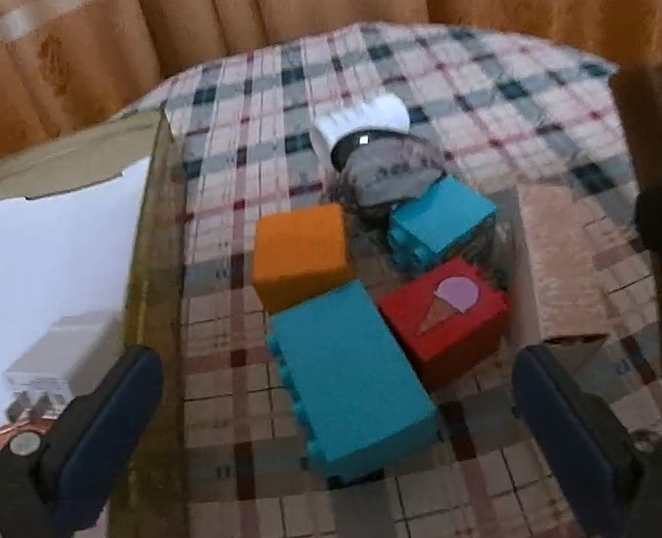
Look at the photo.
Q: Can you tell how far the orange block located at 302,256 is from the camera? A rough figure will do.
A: 18 cm
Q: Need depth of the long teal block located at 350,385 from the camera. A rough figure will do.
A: 15 cm
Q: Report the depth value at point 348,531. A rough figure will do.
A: 14 cm
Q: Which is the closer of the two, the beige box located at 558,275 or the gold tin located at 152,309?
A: the beige box
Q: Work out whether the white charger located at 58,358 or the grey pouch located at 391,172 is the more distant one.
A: the grey pouch
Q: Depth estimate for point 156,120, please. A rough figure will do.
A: 27 cm
